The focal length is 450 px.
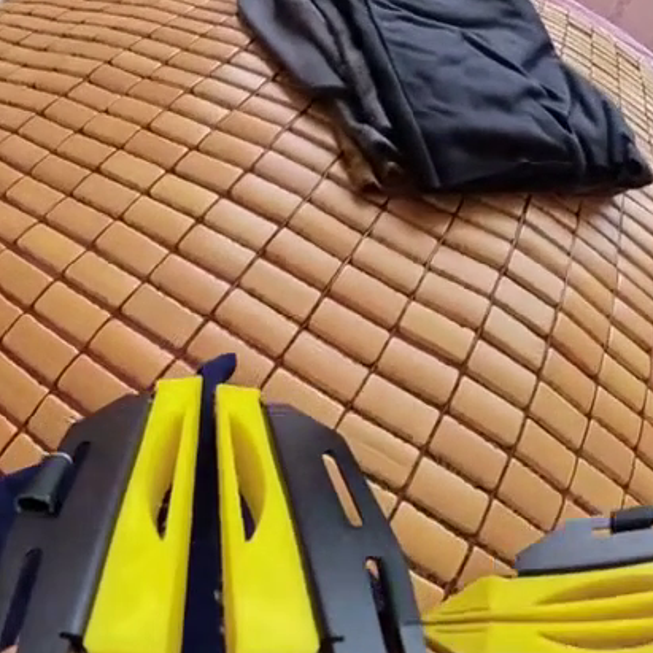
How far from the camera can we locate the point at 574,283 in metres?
0.313

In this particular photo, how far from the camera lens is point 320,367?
245 mm

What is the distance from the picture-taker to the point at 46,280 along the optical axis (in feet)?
0.768

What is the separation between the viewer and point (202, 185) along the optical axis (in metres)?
0.289

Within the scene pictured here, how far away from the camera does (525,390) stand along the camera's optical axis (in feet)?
0.864

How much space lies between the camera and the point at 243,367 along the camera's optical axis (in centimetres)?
23.5

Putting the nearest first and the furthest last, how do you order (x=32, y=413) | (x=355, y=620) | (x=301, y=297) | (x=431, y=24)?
(x=355, y=620) < (x=32, y=413) < (x=301, y=297) < (x=431, y=24)

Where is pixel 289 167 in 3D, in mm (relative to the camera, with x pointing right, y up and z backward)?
(-22, 113, -310)

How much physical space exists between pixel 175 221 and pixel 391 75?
193mm

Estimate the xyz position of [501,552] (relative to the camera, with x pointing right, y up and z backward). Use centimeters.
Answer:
(9.9, -11.5, -21.5)

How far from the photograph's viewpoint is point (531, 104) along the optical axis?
0.325 meters

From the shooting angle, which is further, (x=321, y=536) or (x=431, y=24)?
(x=431, y=24)

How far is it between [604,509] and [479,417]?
0.351 ft

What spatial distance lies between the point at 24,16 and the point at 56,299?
0.434 m

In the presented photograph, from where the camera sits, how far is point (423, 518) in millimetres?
216

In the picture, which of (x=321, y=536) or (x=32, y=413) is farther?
(x=32, y=413)

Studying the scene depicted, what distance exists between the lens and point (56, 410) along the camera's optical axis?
0.202 m

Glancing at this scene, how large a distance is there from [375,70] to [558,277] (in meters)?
0.199

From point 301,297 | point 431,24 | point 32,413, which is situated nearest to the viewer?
point 32,413

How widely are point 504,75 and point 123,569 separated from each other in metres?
0.406

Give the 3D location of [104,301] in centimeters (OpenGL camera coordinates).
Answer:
(-12.7, 1.7, -23.6)

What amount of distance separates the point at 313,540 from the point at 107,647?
1.57 inches
